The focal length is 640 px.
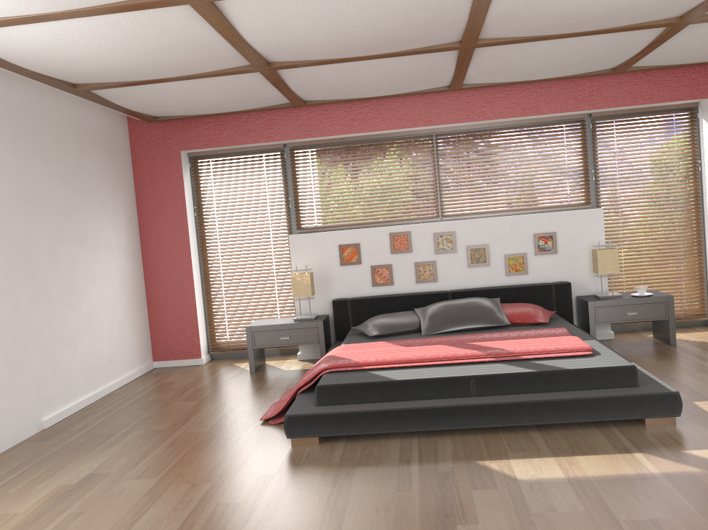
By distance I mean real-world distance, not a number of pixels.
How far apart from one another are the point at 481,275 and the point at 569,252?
82 centimetres

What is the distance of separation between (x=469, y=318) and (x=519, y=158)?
1.89 meters

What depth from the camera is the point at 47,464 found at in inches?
147

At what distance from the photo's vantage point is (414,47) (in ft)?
13.9

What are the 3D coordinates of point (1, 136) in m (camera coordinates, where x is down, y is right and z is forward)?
(-0.86, -2.36, 4.30)

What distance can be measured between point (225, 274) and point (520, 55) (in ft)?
11.4

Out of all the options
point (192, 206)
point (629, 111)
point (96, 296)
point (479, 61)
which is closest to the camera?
point (479, 61)

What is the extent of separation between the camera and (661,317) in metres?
5.36

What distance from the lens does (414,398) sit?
12.2 feet

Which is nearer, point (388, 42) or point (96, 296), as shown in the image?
point (388, 42)

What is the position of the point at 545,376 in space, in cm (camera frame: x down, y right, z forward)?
(64, 109, 364)

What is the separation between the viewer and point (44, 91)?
15.9 feet

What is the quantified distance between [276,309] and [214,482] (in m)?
3.25

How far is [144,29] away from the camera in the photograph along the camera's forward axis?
337cm

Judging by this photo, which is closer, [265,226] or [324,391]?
[324,391]

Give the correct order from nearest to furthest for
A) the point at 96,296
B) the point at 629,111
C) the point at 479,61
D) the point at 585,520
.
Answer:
the point at 585,520
the point at 479,61
the point at 96,296
the point at 629,111

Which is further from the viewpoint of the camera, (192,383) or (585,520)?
(192,383)

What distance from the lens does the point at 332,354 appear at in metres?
4.44

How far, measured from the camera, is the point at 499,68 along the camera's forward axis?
4909 millimetres

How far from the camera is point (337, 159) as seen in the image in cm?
625

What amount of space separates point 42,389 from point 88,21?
2623 mm

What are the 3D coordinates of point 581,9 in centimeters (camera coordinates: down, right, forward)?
(-142, 126, 354)

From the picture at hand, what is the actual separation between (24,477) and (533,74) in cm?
455
